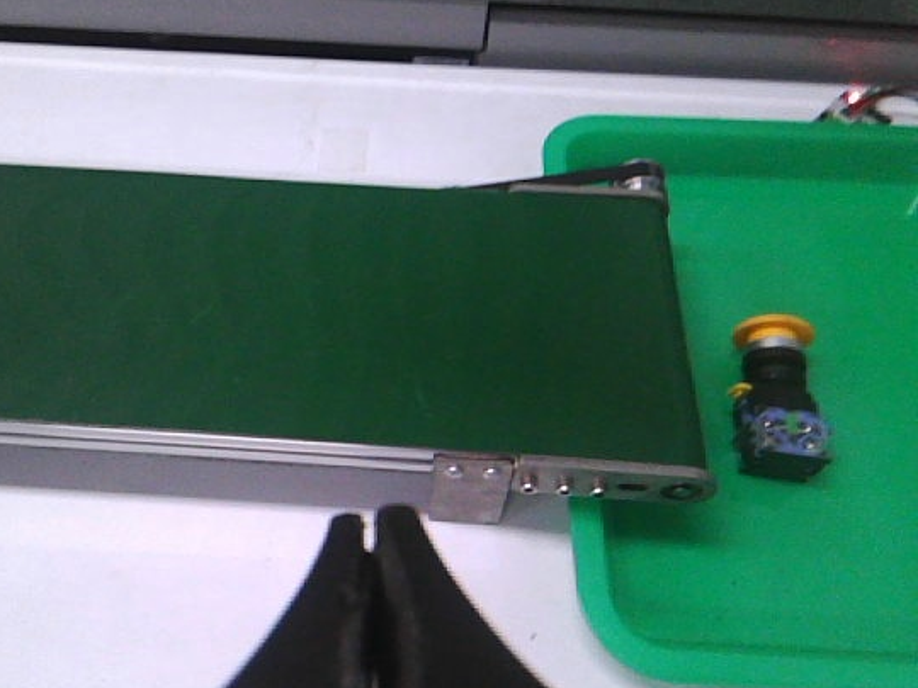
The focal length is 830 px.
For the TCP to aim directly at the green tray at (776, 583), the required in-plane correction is 7 inches to the right and 6 inches down.
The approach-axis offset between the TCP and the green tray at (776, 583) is 9 inches.
